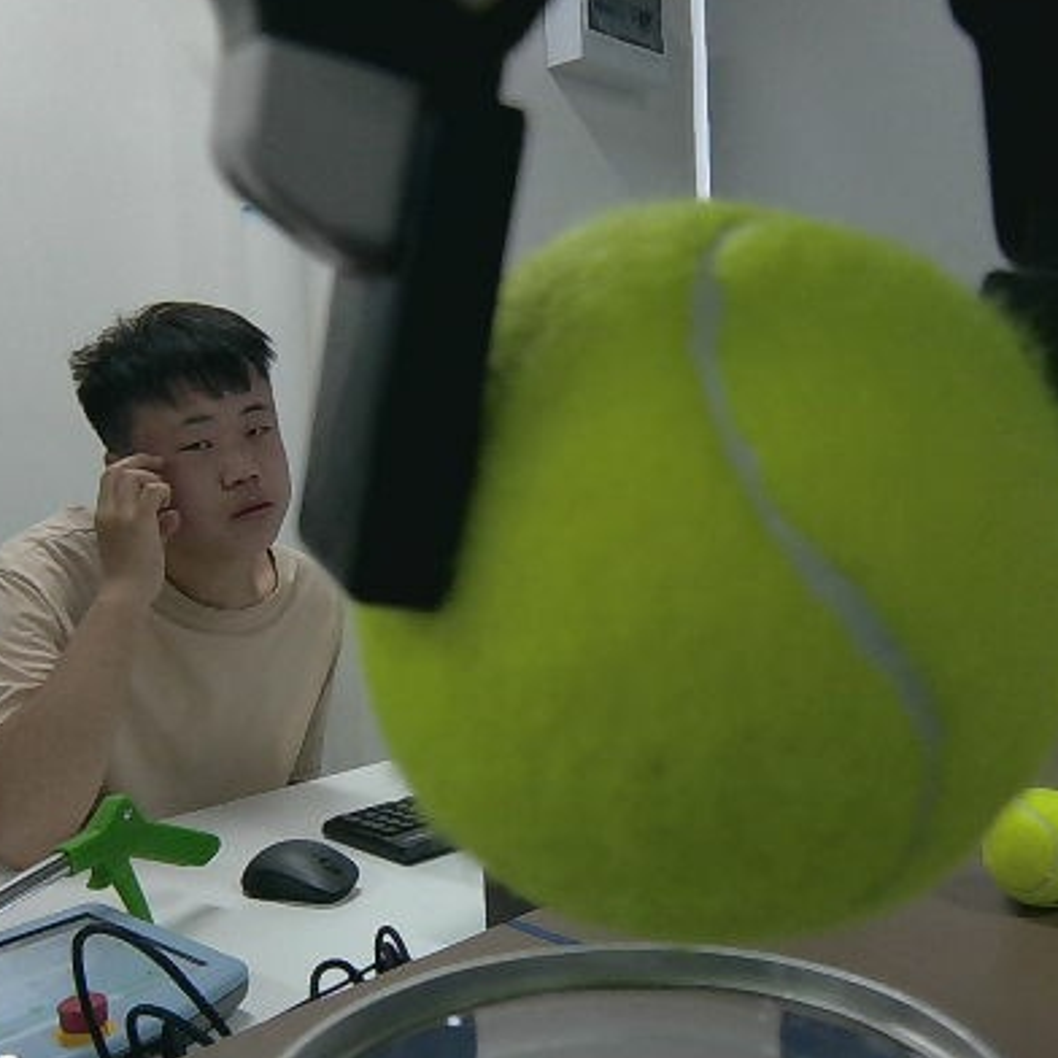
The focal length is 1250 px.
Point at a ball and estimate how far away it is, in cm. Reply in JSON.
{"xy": [740, 667], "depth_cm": 12.1}
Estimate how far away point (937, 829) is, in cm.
13.3
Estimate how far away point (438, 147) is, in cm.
10.4
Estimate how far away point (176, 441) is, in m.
1.241
